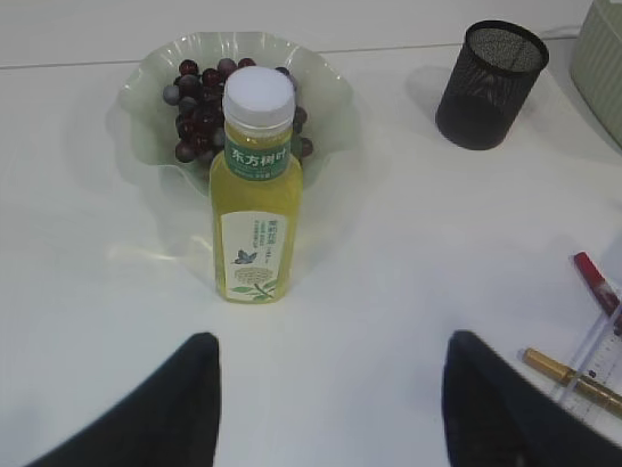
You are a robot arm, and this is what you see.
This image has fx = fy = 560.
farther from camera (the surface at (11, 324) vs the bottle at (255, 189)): The surface at (11, 324).
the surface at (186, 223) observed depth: 19.8 inches.
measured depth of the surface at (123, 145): 21.6 inches.
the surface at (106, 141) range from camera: 21.6 inches.
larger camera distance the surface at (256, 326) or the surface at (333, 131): The surface at (333, 131).
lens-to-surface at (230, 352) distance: 17.2 inches.
